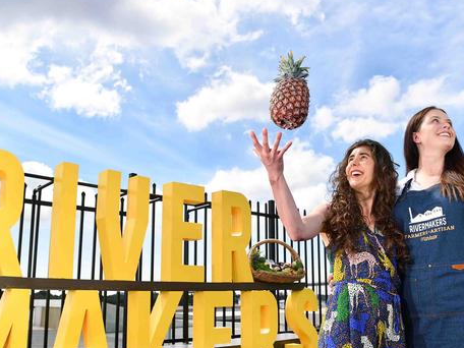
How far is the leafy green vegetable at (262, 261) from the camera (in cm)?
623.4
